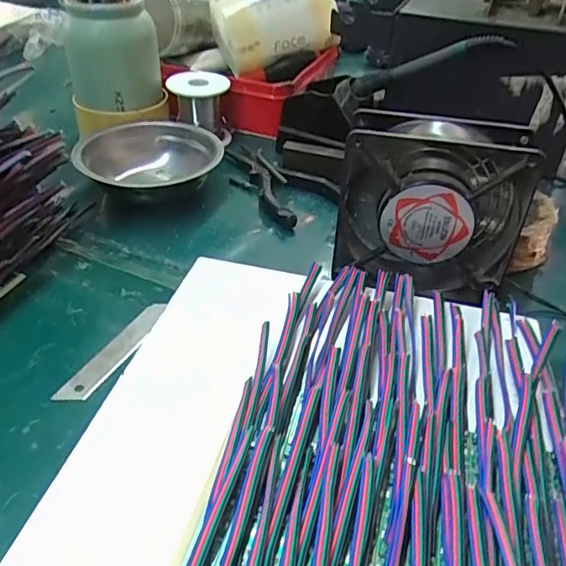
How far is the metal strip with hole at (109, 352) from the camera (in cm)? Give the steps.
Opposite edges: (61, 401), (166, 303)
Actual span: about 9.1 cm
Span in pixels = sqrt((166 - 61)^2 + (401 - 303)^2) = 144 px
Focal length: about 540 px
Distance from the camera = focal length * actual span / span in pixels = 540 * 9.1 / 144 = 34.1 cm
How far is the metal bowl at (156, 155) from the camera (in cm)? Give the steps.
Opposite edges: (71, 161), (224, 148)
Actual span: about 14.2 cm
Span in pixels = sqrt((224 - 71)^2 + (161 - 148)^2) = 154 px
Distance from the camera = focal length * actual span / span in pixels = 540 * 14.2 / 154 = 49.8 cm
